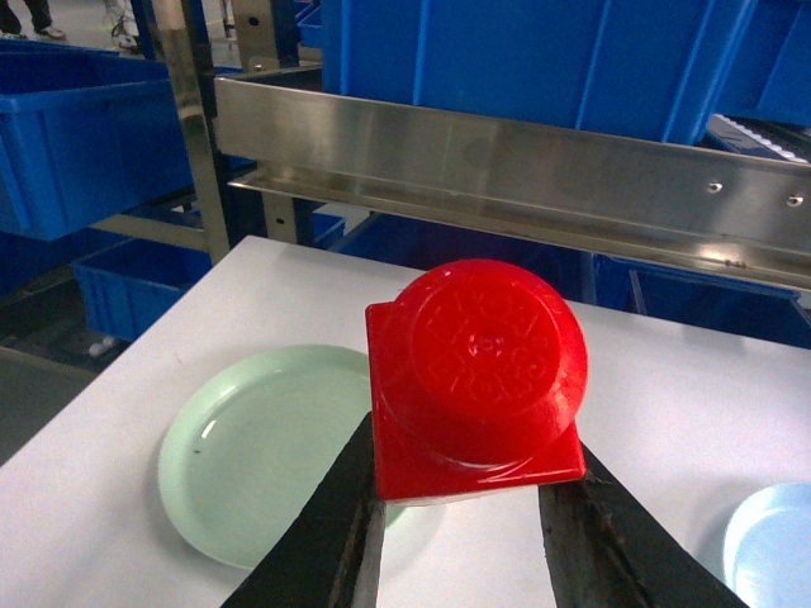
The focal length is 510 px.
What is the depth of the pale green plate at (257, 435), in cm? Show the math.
Real span ~ 17.1 cm
Endpoints: (186, 539), (318, 346)
Apparent span = sqrt((318 - 186)**2 + (539 - 346)**2) = 234 px
Distance from the camera = focal length * real span / apparent span = 510 * 17.1 / 234 = 37.3 cm
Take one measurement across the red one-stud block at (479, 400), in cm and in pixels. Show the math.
Real span ~ 3.5 cm
Endpoints: (471, 260), (485, 488)
Apparent span = sqrt((485 - 471)**2 + (488 - 260)**2) = 228 px
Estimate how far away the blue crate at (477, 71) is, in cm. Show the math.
Real span ~ 31.9 cm
Endpoints: (325, 71), (727, 71)
Apparent span = 727 - 325 = 402 px
Distance from the camera = focal length * real span / apparent span = 510 * 31.9 / 402 = 40.5 cm
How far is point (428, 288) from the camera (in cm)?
7.7
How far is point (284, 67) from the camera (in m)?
0.578
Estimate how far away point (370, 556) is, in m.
0.080
